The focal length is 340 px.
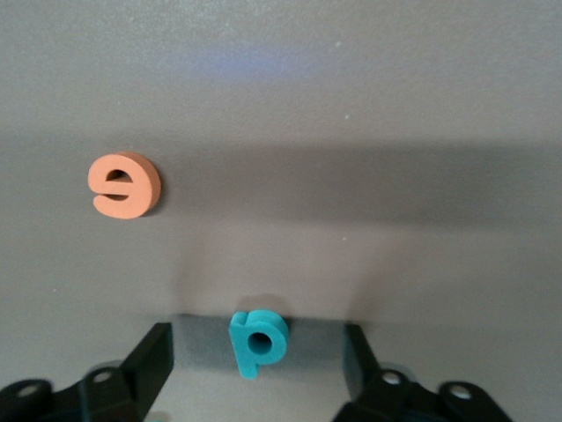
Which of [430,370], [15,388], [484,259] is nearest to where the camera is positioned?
[15,388]

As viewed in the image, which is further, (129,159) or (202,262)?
(202,262)

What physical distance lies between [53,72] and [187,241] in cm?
8.0

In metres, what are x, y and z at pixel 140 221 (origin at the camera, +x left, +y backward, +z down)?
(0.059, -0.142, 0.004)

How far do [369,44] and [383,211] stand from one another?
0.193 feet

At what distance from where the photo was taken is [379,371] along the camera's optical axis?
0.113 metres

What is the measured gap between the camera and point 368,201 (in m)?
0.129

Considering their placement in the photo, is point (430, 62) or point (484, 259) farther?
point (484, 259)

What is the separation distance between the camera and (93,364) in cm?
17.3

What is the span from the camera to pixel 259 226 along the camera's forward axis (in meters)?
0.138

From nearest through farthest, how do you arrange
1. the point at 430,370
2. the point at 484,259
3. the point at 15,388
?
the point at 15,388 → the point at 484,259 → the point at 430,370

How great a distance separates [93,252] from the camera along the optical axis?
150mm

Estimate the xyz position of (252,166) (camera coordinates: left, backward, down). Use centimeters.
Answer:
(1.1, -13.0, -1.7)

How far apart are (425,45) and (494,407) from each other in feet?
0.364

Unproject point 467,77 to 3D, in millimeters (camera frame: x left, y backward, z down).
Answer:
(-62, -112, -44)

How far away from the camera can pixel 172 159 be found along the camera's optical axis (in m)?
0.132

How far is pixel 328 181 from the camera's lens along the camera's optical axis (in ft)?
0.422

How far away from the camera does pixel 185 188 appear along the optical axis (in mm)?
136

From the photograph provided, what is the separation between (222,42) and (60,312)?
14.5 cm

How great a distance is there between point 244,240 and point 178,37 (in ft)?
0.258

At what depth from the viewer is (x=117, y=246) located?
0.148m

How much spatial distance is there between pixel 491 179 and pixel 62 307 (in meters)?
0.194

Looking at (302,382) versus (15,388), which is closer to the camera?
(15,388)
